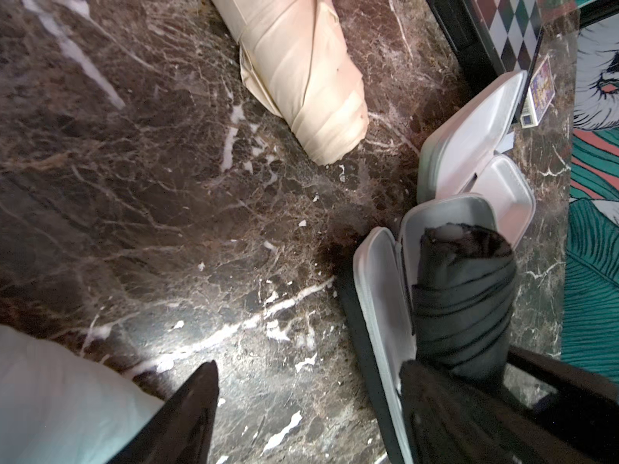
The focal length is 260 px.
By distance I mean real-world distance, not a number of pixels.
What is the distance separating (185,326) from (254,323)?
40 millimetres

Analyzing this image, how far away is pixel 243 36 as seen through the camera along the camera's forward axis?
13.1 centimetres

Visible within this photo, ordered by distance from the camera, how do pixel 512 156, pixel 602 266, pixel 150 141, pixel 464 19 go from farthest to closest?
pixel 602 266 → pixel 512 156 → pixel 464 19 → pixel 150 141

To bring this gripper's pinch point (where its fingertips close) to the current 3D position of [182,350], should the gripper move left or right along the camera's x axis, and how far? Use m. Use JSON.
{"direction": "left", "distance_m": 0.067}

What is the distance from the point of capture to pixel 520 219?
31.5 centimetres

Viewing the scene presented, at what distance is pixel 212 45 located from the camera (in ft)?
0.46

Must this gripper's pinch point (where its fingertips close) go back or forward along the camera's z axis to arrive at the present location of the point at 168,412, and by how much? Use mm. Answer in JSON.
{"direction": "back", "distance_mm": 26}

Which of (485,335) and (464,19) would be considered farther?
(464,19)

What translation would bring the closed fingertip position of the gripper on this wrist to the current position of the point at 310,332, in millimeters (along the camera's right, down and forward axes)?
(2, 19, 91)

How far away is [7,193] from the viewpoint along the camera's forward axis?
10.0cm

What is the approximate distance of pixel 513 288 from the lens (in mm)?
130

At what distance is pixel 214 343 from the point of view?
5.92 inches

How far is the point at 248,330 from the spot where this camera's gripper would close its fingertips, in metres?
0.07

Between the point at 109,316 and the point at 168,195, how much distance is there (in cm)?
6.0

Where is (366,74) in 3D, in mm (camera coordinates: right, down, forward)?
(45, -117, 204)

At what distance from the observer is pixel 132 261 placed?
125 mm

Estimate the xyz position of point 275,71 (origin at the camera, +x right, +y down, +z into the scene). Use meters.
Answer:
(-0.018, -0.078, 0.133)

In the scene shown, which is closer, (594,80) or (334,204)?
(334,204)

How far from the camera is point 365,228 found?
0.21 metres

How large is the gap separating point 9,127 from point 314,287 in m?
0.17

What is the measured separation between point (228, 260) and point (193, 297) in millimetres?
26

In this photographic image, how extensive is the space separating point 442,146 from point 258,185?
0.14m

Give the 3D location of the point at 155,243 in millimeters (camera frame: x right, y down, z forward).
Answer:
(-78, 5, 130)

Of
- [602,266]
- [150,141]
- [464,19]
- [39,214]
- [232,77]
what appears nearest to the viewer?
[39,214]

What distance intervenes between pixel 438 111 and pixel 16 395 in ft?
1.09

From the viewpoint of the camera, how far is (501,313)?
0.412ft
